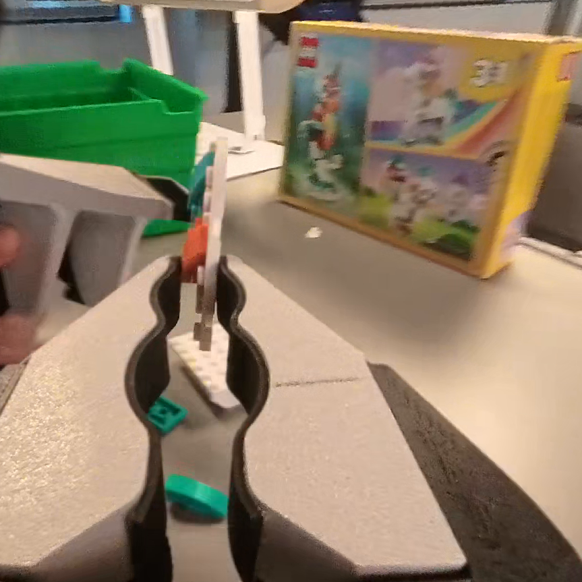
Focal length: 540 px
Between the spot at pixel 294,520 and the spot at pixel 573,102, the lens is nearest to the spot at pixel 294,520.
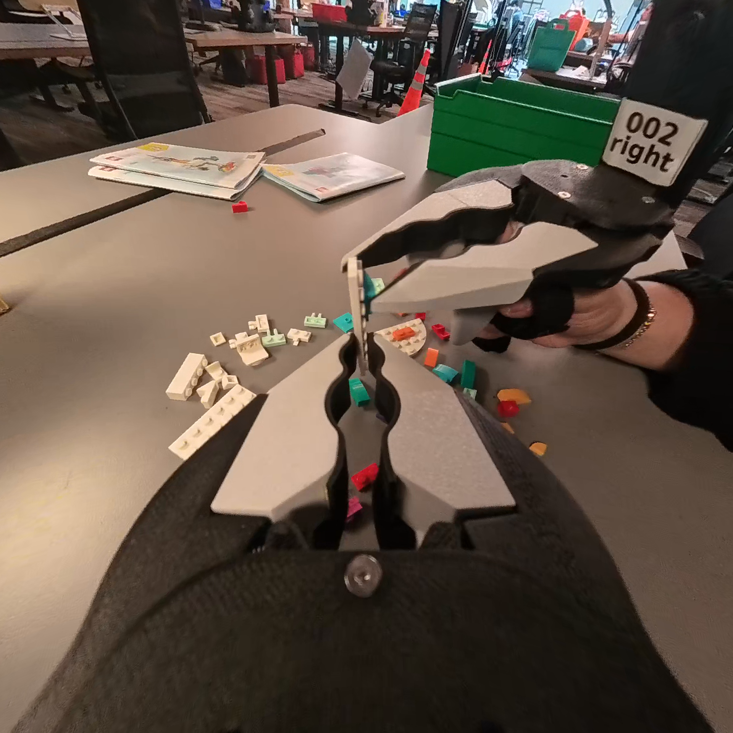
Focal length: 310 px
Between the spot at pixel 349,639 and the spot at pixel 704,201, the lens is nearest to the spot at pixel 349,639.
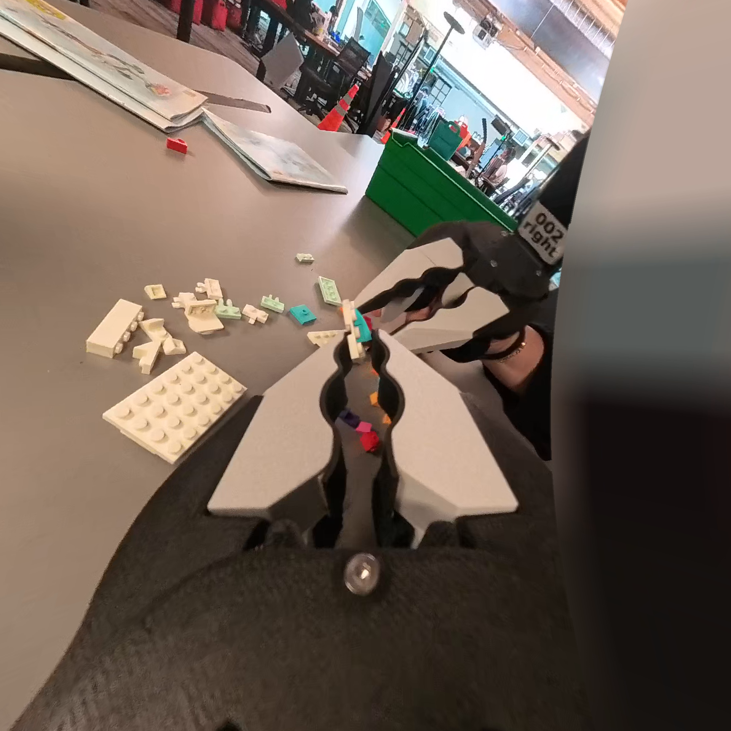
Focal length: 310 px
Between the spot at pixel 46,7 and the spot at pixel 303,717, the lens is nearest to the spot at pixel 303,717.
